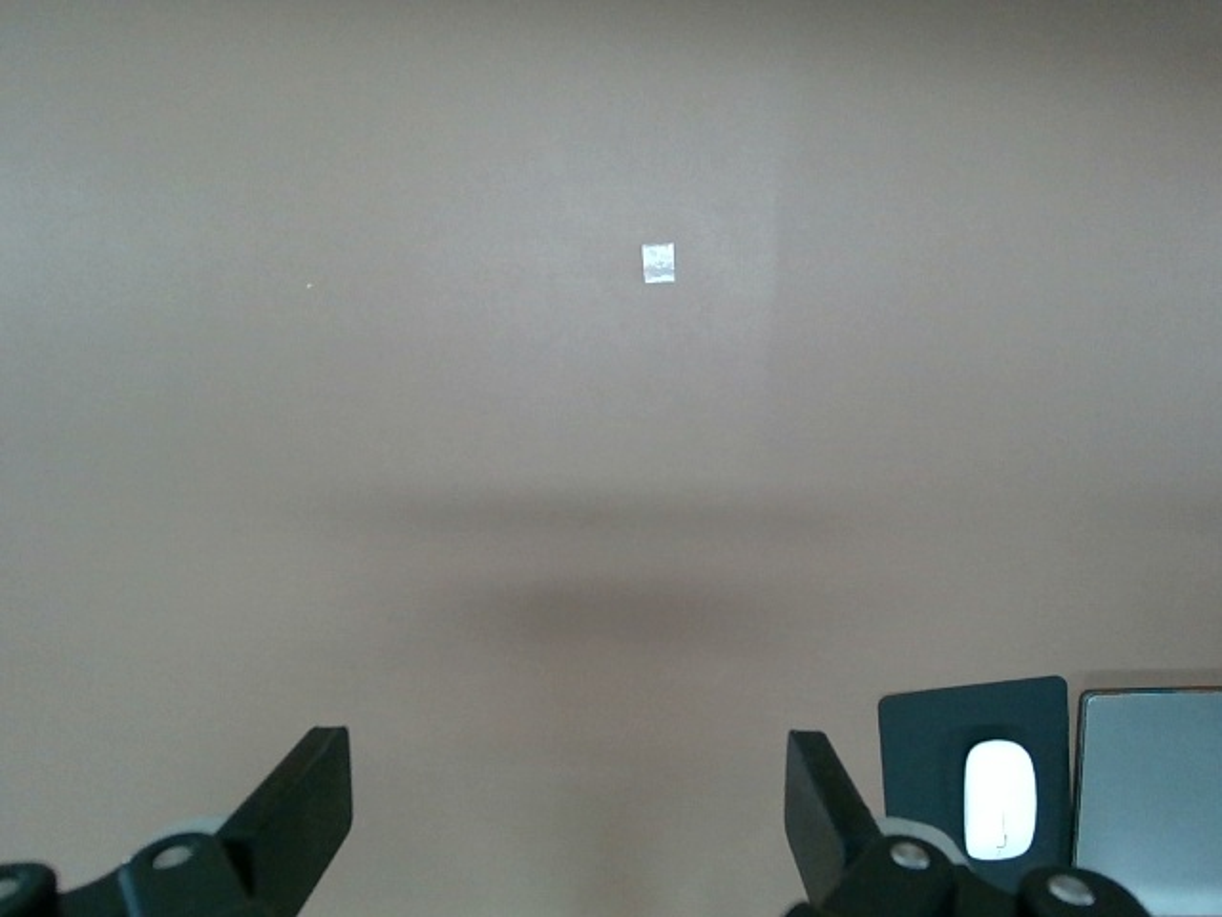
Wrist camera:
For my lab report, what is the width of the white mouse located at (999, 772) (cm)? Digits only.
6
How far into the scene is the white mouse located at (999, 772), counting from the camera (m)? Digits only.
0.63
